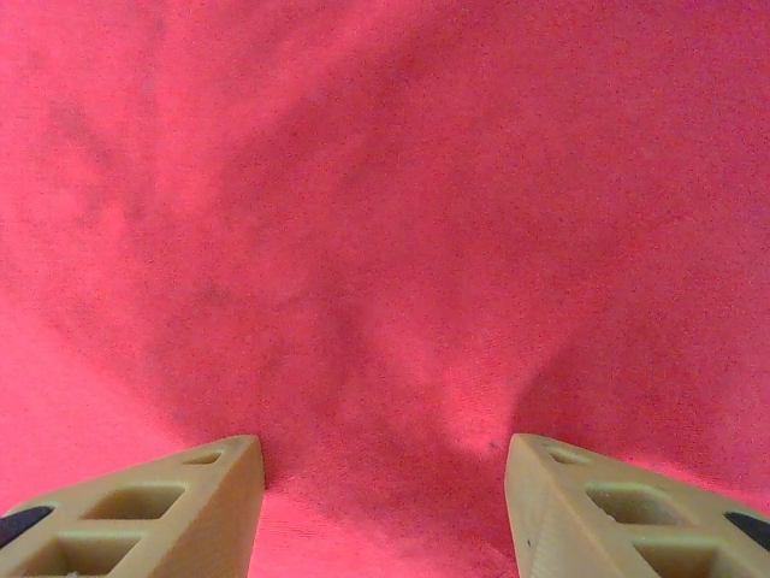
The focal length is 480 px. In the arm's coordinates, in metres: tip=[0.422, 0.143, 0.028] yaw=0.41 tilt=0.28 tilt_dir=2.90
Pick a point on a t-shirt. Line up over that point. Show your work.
T-shirt: at (385, 217)
Spot straight below the gripper: (388, 450)
Gap right in the picture ≈ -0.002 m
Gap up in the picture ≈ 0.046 m
Picture right, in the arm's axes = (cos(yaw), sin(yaw)) = (cos(0.41), sin(0.41)) = (0.917, 0.399)
Picture up, in the arm's axes = (-sin(yaw), cos(yaw)) = (-0.399, 0.917)
Move = gap right × picture right + gap up × picture up = -0.002 × (0.917, 0.399) + 0.046 × (-0.399, 0.917) = (-0.020, 0.041) m
Goal = tip + move = (0.422, 0.143) + (-0.020, 0.041) = (0.402, 0.184) m
Length of the move = √((-0.020)² + 0.041²) = 0.046 m
Lined up before the move (within 0.02 m)? 0.046 ≥ 0.02, so no
